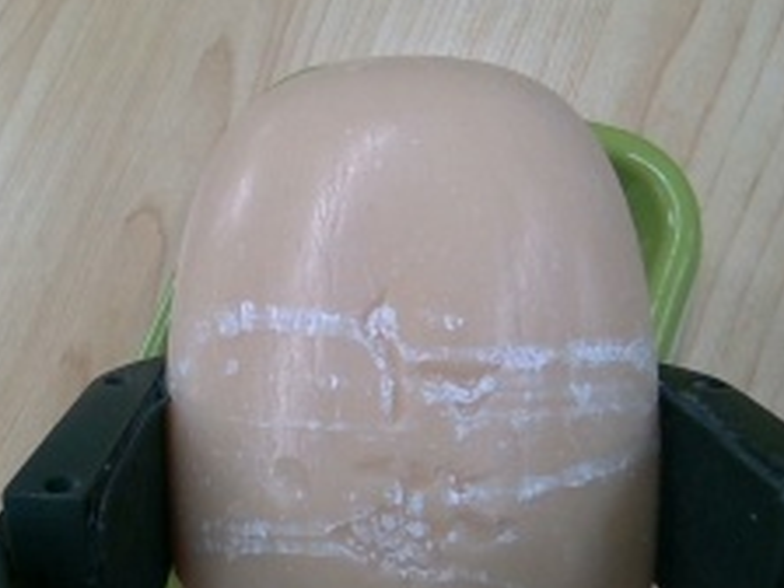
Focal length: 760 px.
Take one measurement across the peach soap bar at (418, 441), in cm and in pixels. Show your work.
Real size ~ 5.4 cm
Edges: (173, 441), (656, 441)
Apparent size = 656 - 173 = 483 px
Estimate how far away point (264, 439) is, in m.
0.079
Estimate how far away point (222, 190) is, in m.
0.085
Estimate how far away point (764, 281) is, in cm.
16.7
